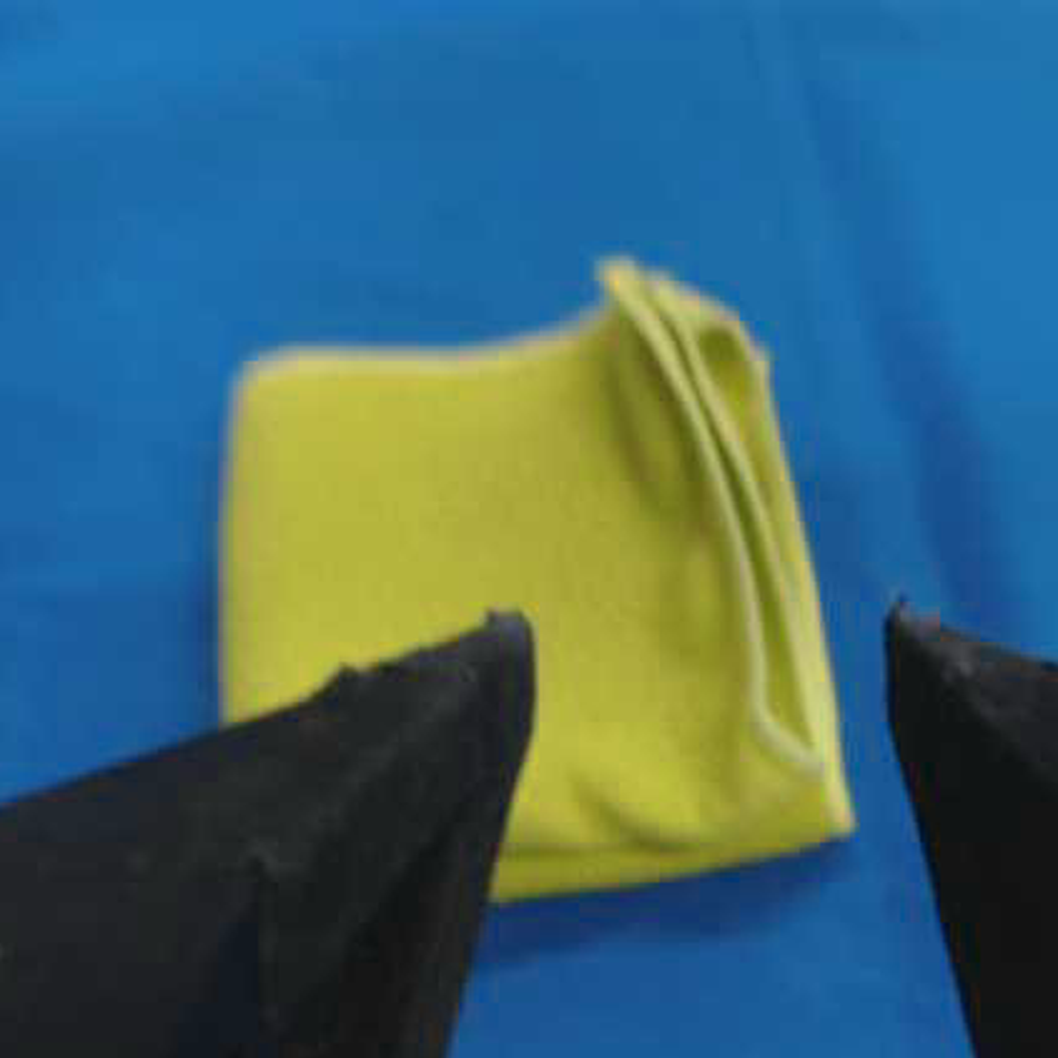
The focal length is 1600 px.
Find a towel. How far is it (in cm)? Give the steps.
Pixel: (585, 477)
Opposite edges: (221, 663), (803, 534)
Apparent span = sqrt((803 - 221)^2 + (663 - 534)^2) = 596 px
True span: about 14.0 cm
Depth = focal length * true span / apparent span = 1600 * 14.0 / 596 = 37.6 cm
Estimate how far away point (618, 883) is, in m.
0.354
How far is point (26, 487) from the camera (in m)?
0.439
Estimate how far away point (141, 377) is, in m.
0.455
